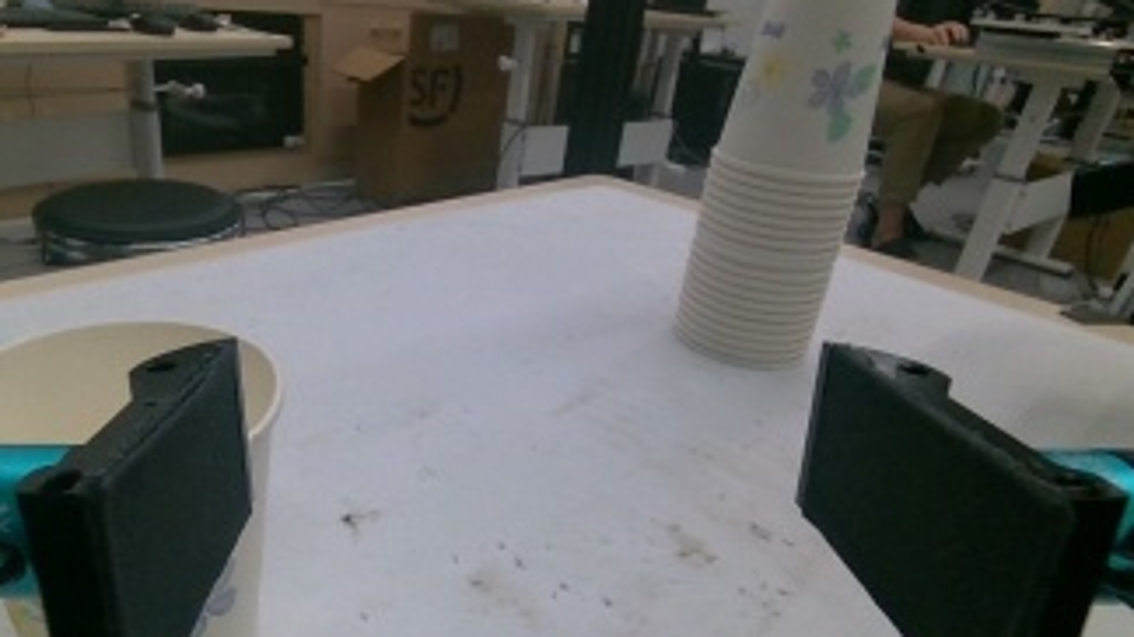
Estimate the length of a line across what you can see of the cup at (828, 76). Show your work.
Real size ≈ 5.6 cm
Endpoints: (750, 60), (876, 86)
Size in pixels = √((876 - 750)² + (86 - 60)²) = 129 px
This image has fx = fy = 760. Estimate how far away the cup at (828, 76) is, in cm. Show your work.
Depth = focal length × real size / size in pixels = 760 × 5.6 / 129 = 33.0 cm
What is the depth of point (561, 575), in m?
0.24
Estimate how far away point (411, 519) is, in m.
0.26
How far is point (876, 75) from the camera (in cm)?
33.8
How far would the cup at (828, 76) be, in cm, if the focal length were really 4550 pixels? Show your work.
Depth = focal length × real size / size in pixels = 4550 × 5.6 / 129 = 197.5 cm
